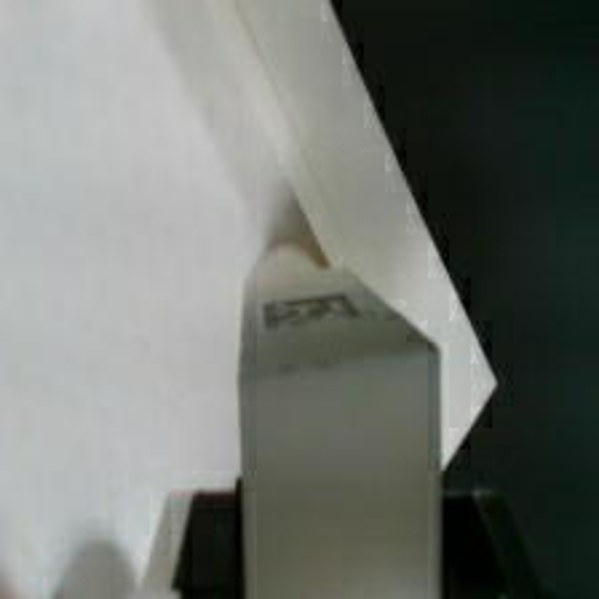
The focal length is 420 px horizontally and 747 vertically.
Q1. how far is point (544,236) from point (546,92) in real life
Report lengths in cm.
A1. roughly 3.0 centimetres

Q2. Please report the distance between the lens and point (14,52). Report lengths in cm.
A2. Roughly 13.5 centimetres from the viewpoint.

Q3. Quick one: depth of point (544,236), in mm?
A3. 161 millimetres or so.

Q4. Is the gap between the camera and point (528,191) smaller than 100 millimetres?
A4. No.

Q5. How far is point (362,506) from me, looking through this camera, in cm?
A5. I'd estimate 6.7 centimetres.

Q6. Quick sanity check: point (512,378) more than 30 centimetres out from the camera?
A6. No.

